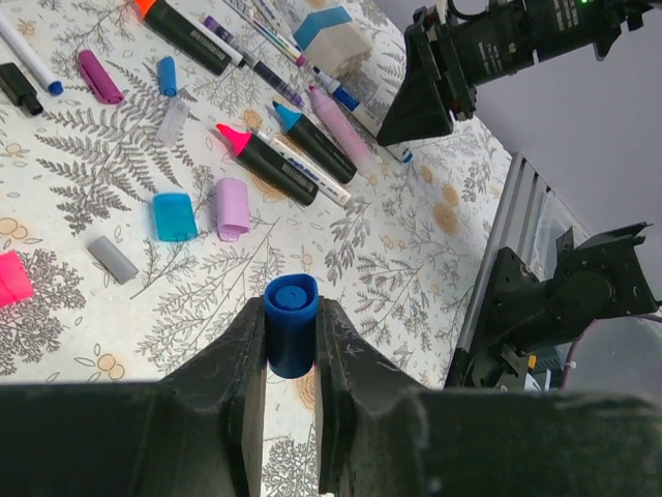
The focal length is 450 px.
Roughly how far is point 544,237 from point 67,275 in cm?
57.9

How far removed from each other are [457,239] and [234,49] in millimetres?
302

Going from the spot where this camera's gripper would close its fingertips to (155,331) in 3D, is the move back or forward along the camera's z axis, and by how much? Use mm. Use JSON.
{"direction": "forward", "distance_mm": 118}

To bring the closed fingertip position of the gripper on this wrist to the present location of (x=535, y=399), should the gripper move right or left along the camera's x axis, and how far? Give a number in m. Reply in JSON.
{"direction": "right", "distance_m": 0.027}

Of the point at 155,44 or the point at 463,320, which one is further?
the point at 463,320

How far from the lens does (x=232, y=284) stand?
31.2 centimetres

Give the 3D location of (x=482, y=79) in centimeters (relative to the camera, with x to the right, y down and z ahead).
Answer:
(13.2, -14.8, 39.9)

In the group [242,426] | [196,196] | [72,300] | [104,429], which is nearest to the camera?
[104,429]

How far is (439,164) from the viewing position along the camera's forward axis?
541mm

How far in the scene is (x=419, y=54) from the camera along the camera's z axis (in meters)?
0.39

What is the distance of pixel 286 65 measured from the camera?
444 millimetres

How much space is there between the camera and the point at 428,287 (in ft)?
1.44

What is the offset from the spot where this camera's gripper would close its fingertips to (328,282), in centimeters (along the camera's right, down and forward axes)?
(0.9, 0.7, 21.7)

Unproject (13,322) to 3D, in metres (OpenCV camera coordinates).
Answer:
(-0.169, 0.039, 0.224)

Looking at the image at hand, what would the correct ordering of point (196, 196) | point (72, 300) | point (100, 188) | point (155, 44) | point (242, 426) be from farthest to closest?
point (155, 44) → point (196, 196) → point (100, 188) → point (72, 300) → point (242, 426)

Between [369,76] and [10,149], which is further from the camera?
[369,76]

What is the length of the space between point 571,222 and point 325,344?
27.66 inches

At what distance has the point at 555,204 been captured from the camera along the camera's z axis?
27.09 inches

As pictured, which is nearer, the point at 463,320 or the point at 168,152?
the point at 168,152

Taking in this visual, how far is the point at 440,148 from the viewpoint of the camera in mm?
556

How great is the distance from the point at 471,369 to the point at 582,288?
117 mm

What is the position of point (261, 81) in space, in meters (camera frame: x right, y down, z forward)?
(-0.066, -0.156, 0.413)

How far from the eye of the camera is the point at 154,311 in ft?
0.89

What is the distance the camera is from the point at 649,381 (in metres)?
0.64

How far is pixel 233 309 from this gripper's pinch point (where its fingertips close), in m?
0.17

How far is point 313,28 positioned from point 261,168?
0.19 m

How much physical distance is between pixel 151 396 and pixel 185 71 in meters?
0.38
